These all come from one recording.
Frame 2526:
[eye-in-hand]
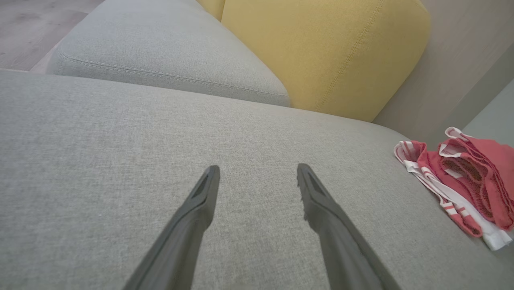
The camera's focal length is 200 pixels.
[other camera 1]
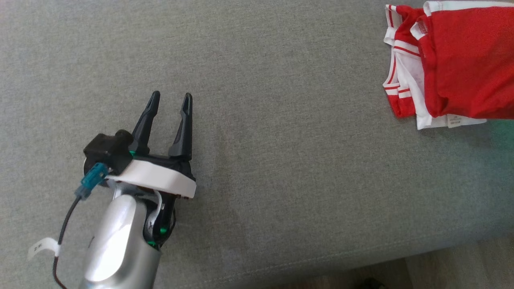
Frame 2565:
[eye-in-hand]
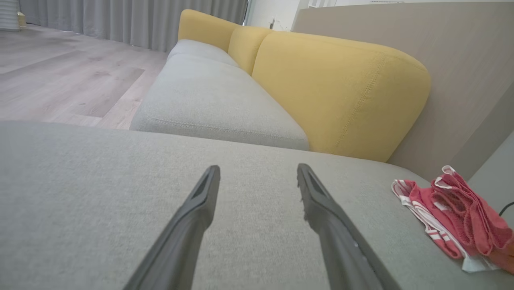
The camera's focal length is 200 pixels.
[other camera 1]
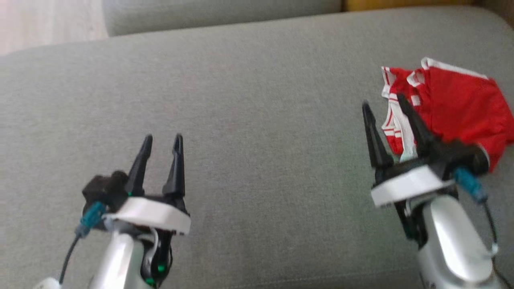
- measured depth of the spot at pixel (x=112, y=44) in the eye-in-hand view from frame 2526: 37 cm
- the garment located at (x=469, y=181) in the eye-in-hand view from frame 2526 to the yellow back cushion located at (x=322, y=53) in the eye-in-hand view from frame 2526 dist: 44 cm
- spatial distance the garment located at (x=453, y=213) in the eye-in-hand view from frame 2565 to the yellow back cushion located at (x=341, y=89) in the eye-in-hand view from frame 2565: 45 cm
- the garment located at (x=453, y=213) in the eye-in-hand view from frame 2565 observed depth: 32 cm
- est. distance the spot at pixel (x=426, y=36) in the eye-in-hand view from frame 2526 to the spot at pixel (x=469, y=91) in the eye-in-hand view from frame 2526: 19 cm
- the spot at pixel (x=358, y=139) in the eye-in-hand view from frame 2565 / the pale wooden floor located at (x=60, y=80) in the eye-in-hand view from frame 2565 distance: 184 cm
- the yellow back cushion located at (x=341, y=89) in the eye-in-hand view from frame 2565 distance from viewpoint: 64 cm
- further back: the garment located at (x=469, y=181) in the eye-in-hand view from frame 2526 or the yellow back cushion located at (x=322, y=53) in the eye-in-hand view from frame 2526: the yellow back cushion
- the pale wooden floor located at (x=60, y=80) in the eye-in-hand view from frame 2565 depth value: 126 cm
